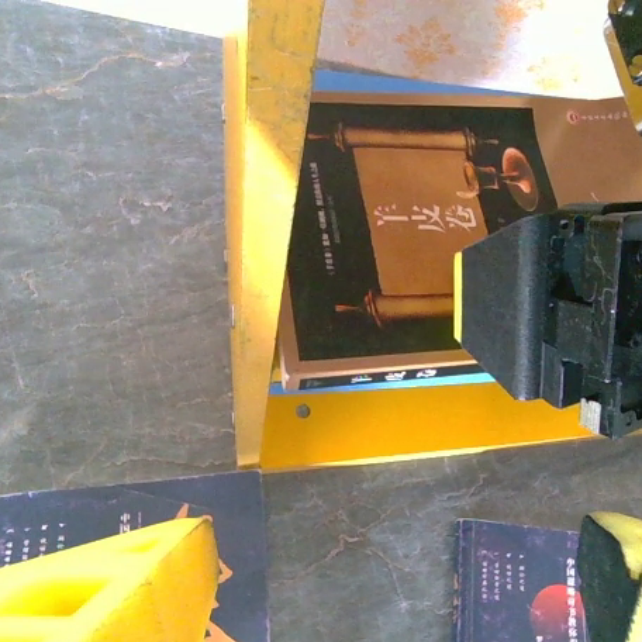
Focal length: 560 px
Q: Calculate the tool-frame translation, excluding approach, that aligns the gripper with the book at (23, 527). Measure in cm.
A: 19.8cm to the left / 14.6cm down.
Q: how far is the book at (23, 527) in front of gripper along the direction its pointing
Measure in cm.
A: 14.8cm.
